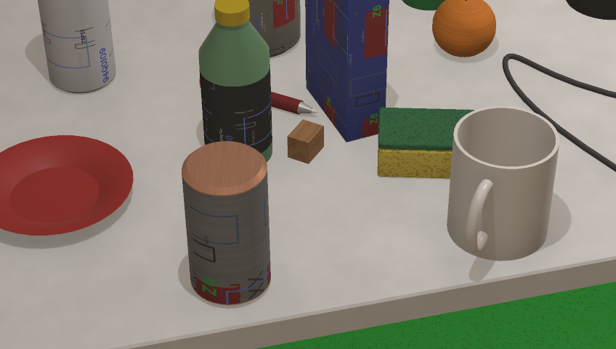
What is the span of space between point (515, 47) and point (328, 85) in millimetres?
231

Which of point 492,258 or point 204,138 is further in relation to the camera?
point 204,138

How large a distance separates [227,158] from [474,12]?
0.398 metres

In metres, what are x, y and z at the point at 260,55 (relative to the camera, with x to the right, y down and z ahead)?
(-0.041, -0.103, 1.175)

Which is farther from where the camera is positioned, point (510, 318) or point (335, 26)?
point (510, 318)

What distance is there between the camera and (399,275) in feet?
3.686

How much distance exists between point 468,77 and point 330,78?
6.44 inches

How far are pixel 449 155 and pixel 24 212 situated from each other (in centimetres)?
37.6

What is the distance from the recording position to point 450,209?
1150mm

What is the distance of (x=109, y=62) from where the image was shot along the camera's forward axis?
132.9 cm

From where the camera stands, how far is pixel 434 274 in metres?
1.125

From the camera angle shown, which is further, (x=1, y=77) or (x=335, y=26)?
(x=1, y=77)

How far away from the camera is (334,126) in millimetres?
1287

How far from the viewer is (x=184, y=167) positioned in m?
1.045

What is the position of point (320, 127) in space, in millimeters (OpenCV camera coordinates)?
(12, -43, 1246)

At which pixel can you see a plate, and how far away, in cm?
[61,184], 121.5 cm

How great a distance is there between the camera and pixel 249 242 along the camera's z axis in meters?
1.058

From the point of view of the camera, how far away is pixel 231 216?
1035 mm
